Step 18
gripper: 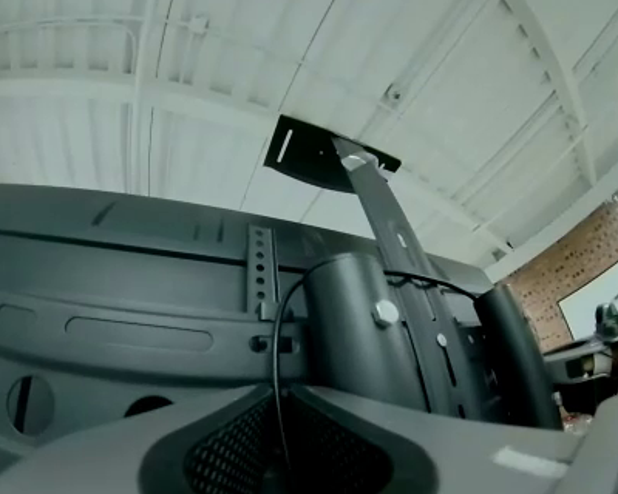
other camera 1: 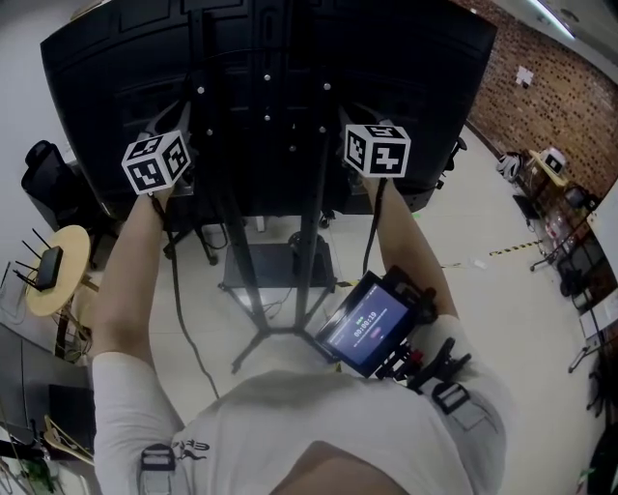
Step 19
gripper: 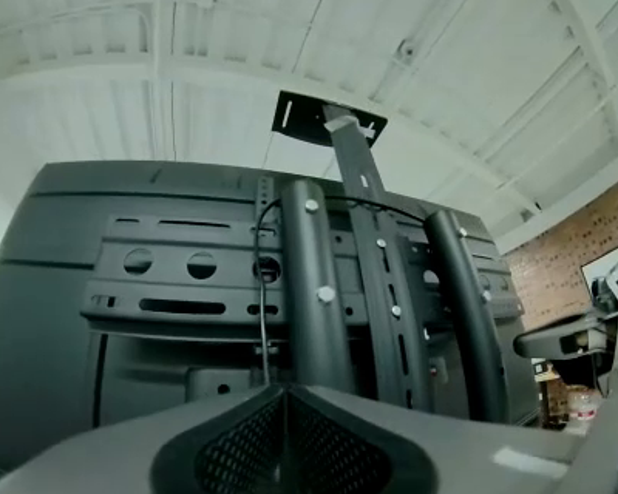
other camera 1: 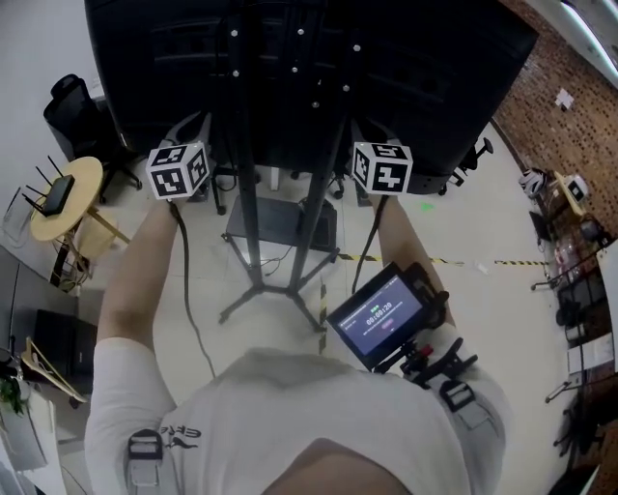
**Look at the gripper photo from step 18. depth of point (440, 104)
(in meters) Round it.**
Close to 1.4m.

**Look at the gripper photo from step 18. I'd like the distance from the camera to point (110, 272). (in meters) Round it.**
Approximately 0.2m.

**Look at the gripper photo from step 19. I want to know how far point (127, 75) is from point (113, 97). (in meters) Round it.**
About 0.4m apart.

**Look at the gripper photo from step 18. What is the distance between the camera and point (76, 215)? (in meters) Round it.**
0.2m from the camera.

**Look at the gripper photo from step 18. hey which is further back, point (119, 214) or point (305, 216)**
My answer is point (305, 216).

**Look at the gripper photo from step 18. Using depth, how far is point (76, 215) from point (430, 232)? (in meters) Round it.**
They're about 2.8m apart.

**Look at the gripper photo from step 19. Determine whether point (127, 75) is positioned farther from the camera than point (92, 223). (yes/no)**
Yes

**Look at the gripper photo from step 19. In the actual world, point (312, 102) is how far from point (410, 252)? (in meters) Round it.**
Roughly 0.4m.

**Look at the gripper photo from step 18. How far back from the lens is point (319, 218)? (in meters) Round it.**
I'd say 2.1m.

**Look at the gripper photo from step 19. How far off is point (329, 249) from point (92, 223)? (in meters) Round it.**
They're about 0.4m apart.

